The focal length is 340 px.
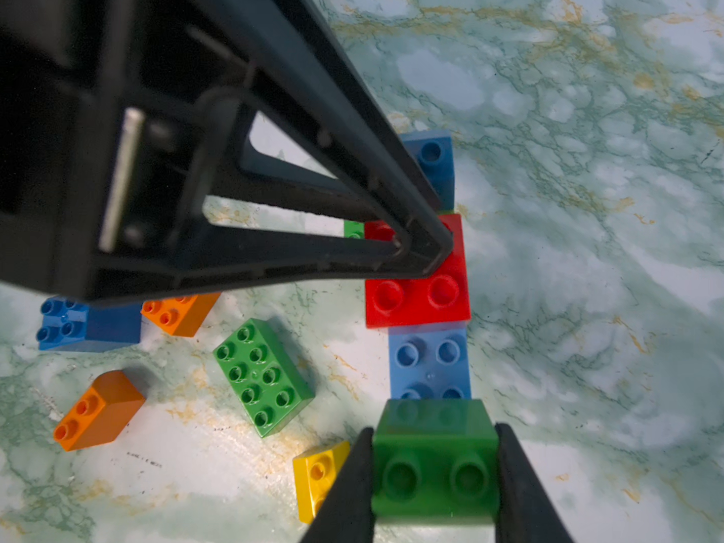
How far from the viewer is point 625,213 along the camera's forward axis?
206 millimetres

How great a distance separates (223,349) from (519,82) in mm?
284

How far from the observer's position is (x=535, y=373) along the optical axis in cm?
20.1

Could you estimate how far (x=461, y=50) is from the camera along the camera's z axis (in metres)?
0.270

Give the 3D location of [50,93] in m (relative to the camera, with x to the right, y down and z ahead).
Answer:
(-0.040, -0.022, 0.052)

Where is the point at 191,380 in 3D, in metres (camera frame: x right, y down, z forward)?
(-0.113, 0.069, 0.261)

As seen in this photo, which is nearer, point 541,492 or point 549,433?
point 541,492

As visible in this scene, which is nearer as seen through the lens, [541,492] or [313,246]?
[541,492]

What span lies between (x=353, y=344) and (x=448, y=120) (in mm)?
175

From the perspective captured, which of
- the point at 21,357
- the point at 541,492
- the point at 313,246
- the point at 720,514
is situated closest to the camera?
the point at 541,492

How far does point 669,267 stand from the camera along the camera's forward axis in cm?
19.2

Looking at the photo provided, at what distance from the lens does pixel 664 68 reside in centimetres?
22.2

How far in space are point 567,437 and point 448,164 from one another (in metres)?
0.173

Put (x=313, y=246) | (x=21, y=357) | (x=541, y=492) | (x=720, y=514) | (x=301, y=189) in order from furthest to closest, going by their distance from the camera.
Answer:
(x=21, y=357), (x=720, y=514), (x=301, y=189), (x=313, y=246), (x=541, y=492)

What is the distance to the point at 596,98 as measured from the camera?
0.755ft

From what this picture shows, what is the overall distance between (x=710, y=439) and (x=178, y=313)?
1.108ft

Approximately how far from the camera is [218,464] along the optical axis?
242 mm

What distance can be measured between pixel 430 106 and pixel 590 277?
0.172 metres

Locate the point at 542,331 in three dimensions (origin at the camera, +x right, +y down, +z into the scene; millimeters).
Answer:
(118, 36, 205)

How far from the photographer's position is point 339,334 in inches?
9.48

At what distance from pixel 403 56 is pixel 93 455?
0.355 m

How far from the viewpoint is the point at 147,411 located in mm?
264

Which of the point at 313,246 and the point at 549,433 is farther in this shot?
the point at 549,433
